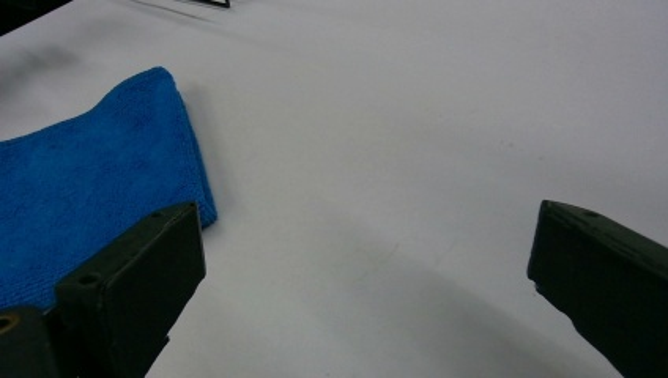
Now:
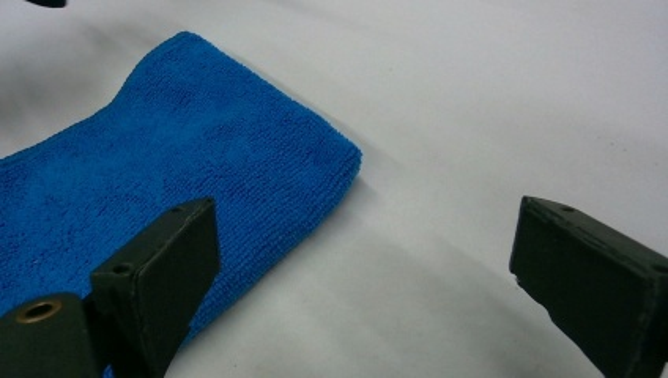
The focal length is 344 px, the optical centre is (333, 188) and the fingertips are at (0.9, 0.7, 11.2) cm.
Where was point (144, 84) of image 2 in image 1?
[114, 105]
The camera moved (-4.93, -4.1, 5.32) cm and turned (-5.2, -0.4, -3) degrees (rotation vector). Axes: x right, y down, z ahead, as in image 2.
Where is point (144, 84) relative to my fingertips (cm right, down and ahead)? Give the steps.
Same point in image 1: (114, 105)
Lens distortion: small
Without the rotation = (114, 105) rotated by (5.2, 0.4, 3) degrees = (117, 60)
Parallax in x = 117 − 144 = -27 px
Pixels from centre = 117 − 333 = -216 px
Depth = (focal length × move right − pixels from centre × move ahead) / parallax = (344 × (-4.93) − (-216) × 5.32) / (-27) = (-1695.92 − (-1149.12)) / (-27) = -546.8 / (-27) = 20.3 cm
Right of the camera ≈ -11.2 cm
Down from the camera ≈ -6.3 cm
From the fingertips = (right, down, depth) − fingertips = (-11.2, -6.3, 20.3) − (0.9, 0.7, 11.2) = (-12.1, -7.0, 9.1) cm
Between the fingers? no
